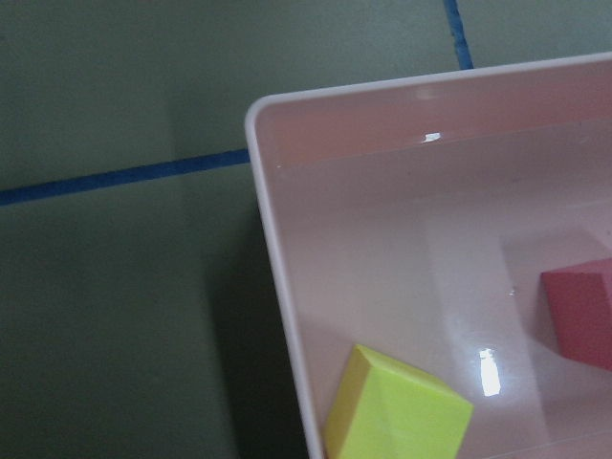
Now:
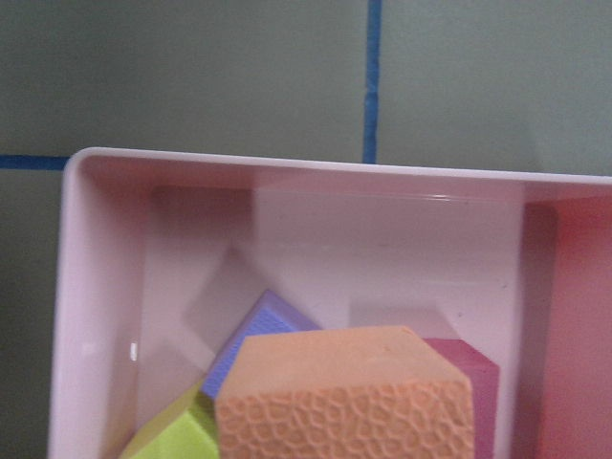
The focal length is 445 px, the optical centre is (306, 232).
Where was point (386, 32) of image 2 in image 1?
out of view
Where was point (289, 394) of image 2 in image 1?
moved
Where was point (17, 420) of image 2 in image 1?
out of view
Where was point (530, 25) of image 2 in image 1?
out of view
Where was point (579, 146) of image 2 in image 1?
out of view
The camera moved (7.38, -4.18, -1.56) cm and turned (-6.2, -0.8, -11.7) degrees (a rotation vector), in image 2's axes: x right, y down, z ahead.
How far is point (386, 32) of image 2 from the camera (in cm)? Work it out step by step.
In image 1: out of view, so can't triangulate
Depth ≈ 32.9 cm
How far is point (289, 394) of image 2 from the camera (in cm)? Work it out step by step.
In image 1: it moved, so can't triangulate
Depth ≈ 12.7 cm
